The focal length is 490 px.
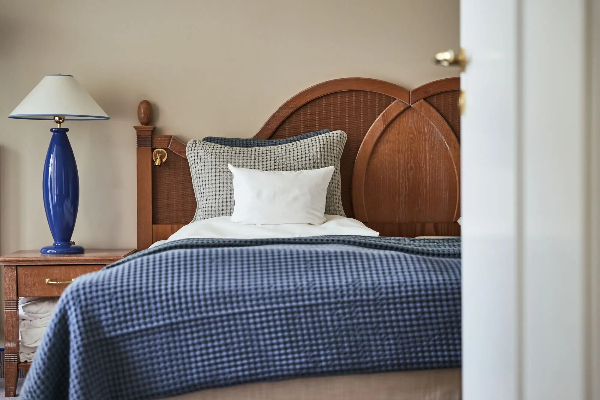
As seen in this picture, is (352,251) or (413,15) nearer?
(352,251)

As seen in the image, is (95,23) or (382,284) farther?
(95,23)

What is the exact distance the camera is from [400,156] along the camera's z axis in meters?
2.64

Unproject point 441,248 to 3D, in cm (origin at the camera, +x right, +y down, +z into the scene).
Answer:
(39, 13, 135)

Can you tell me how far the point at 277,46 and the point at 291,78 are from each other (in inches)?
7.3

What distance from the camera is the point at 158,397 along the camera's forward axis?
42.1 inches

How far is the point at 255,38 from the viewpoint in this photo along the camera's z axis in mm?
2633

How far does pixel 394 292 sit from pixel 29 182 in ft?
7.20

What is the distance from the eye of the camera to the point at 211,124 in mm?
2629

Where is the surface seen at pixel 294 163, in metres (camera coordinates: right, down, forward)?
(-0.03, -0.18, 2.34)

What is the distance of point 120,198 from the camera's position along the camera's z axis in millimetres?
2604

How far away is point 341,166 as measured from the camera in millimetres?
2623

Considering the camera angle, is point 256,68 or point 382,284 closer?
point 382,284

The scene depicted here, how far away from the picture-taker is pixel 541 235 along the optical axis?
639 millimetres

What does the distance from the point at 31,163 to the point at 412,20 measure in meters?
2.18

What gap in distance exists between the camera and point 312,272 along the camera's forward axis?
1.14 meters

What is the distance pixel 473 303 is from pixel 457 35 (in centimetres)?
226

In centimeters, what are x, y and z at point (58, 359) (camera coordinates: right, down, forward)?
(-52, 34, 105)

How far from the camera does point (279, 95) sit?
2.64 meters

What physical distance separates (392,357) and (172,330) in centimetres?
49

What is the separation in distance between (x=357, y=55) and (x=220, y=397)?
2.05 metres
